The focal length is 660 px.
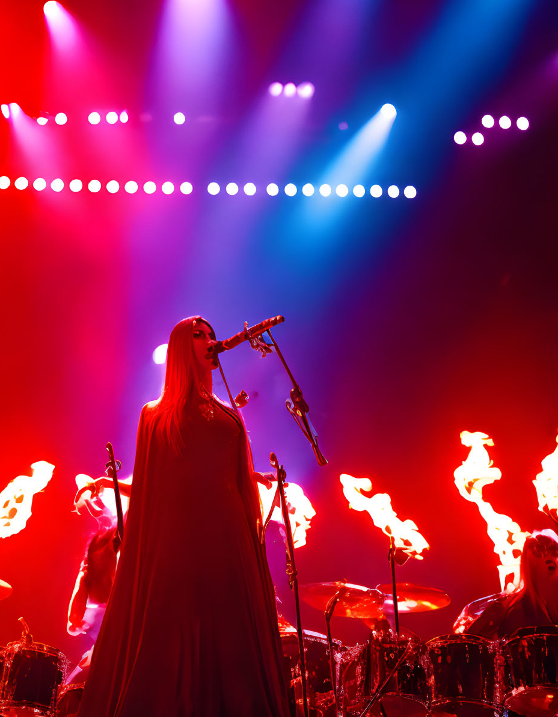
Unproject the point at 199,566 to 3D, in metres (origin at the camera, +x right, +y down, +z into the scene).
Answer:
(-0.35, 0.91, 2.85)

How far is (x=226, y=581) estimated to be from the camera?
2831mm

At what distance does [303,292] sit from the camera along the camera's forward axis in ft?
26.0

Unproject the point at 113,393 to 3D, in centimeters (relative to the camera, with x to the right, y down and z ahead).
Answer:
(-183, 39, 730)

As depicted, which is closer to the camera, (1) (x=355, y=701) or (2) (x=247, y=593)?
(2) (x=247, y=593)

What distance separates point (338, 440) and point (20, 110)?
5303mm

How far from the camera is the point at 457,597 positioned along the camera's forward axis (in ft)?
23.1

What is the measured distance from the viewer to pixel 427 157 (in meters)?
8.35

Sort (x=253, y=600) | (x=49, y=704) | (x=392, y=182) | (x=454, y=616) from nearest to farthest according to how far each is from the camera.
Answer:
(x=253, y=600), (x=49, y=704), (x=454, y=616), (x=392, y=182)

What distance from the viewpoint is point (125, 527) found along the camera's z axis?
3019 millimetres

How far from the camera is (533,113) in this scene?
842 centimetres

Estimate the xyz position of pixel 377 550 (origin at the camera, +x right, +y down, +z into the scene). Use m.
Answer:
(1.06, 2.08, 7.08)

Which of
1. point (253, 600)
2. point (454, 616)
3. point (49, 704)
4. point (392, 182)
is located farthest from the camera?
point (392, 182)

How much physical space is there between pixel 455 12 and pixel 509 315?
3.50 m

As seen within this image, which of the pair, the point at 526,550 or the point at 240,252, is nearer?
the point at 526,550

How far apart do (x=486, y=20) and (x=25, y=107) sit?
5382 mm

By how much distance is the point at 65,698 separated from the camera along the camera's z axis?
4.78 meters

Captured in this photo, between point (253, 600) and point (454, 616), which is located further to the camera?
point (454, 616)

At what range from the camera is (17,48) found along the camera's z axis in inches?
297

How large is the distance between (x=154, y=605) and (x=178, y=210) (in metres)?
5.94

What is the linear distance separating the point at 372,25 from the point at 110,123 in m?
3.20

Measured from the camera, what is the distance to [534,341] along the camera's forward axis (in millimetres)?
8006

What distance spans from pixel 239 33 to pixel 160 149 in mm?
1563
